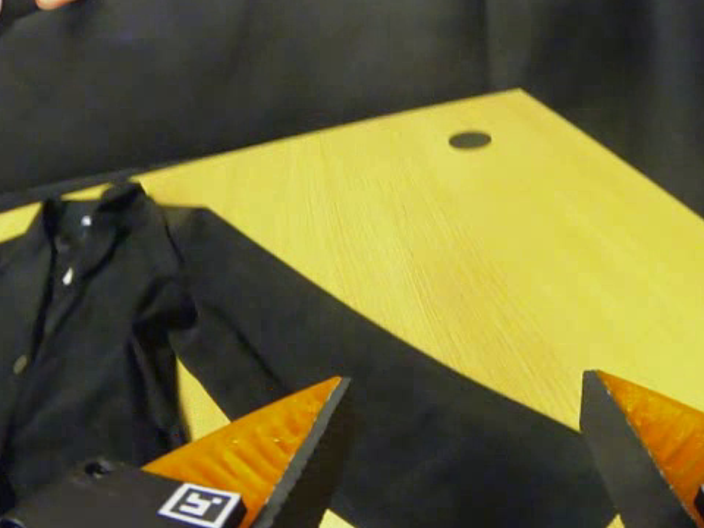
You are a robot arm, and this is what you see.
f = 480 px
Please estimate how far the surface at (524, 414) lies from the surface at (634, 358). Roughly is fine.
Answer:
0.09 m.
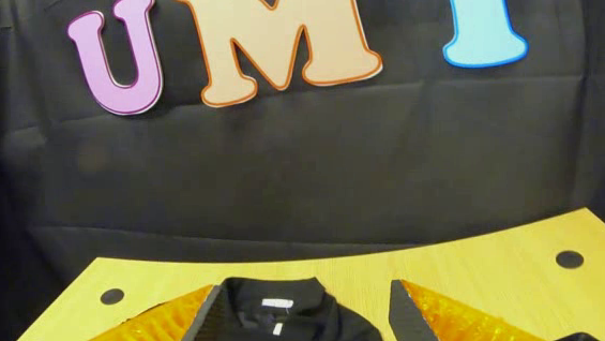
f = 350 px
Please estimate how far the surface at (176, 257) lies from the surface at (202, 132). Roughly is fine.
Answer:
0.40 m.
